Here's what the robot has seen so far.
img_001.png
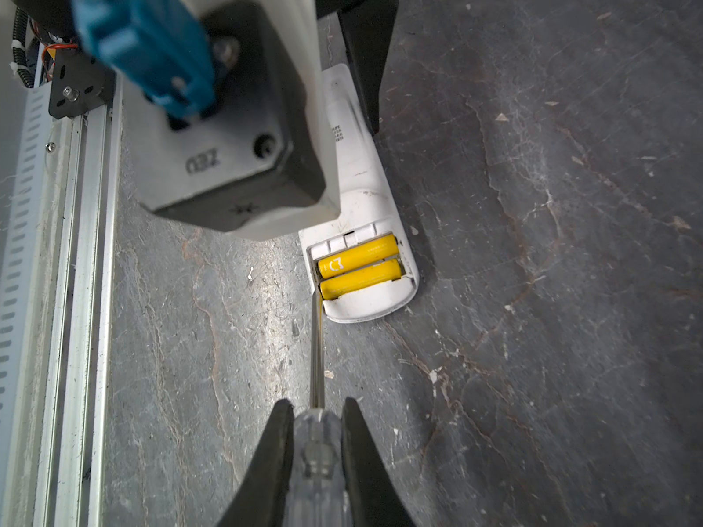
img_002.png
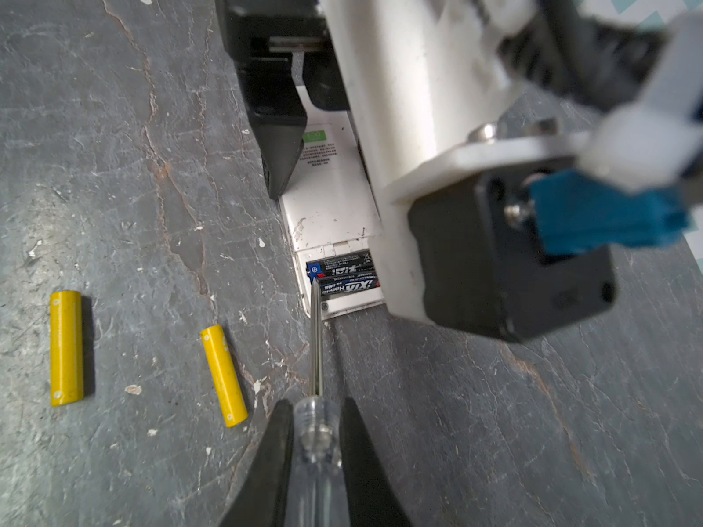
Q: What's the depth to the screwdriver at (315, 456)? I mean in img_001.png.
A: Approx. 2.8 inches.
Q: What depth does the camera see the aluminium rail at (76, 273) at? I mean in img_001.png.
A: Approx. 8.5 inches.
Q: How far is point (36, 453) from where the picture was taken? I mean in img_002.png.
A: Approx. 4.1 inches.
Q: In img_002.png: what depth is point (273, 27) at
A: Approx. 3.0 inches.
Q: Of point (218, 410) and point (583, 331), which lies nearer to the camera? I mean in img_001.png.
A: Point (583, 331).
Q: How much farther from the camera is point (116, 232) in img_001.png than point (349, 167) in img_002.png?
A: 1.3 inches.
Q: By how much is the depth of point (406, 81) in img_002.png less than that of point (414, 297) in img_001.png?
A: 3.8 inches.
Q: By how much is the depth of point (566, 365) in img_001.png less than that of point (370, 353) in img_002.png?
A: 1.2 inches.
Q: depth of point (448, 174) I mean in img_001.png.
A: Approx. 6.8 inches.
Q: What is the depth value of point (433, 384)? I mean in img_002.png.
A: Approx. 7.5 inches.
